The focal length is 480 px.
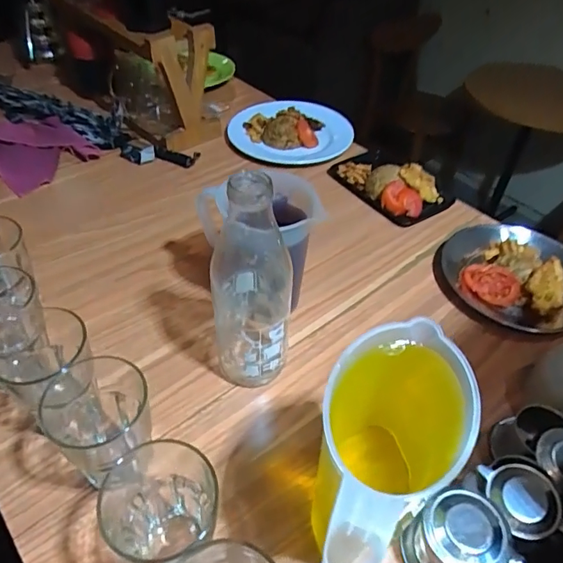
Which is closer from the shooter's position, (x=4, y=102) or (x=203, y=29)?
(x=203, y=29)

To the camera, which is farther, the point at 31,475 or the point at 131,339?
the point at 131,339

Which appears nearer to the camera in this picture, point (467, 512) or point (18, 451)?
point (467, 512)

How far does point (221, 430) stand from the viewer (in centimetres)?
53.4

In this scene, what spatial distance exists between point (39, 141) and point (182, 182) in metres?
0.287

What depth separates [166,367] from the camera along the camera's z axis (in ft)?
1.936

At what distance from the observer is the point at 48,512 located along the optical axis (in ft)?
1.520

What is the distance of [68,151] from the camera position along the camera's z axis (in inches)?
35.89

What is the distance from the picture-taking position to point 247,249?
0.525 meters

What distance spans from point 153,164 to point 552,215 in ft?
7.244

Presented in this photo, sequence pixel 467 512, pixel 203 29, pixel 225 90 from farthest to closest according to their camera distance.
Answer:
pixel 225 90
pixel 203 29
pixel 467 512

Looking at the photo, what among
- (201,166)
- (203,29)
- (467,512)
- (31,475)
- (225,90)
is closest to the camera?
(467,512)

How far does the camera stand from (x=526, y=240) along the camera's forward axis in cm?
73.4

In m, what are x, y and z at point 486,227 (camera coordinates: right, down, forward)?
(0.329, -0.087, 0.762)

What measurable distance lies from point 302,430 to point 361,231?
1.229 ft

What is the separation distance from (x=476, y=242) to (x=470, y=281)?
0.318 feet

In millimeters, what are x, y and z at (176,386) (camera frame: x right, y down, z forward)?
(-126, 126, 571)

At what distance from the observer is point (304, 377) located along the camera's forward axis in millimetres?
588

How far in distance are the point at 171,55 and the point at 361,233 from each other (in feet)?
1.419

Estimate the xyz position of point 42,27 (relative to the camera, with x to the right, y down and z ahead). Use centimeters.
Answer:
(-58.4, -62.0, 116.2)

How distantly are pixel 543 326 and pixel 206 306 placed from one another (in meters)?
0.459

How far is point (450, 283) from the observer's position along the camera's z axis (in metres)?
0.692

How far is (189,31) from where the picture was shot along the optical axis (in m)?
0.826
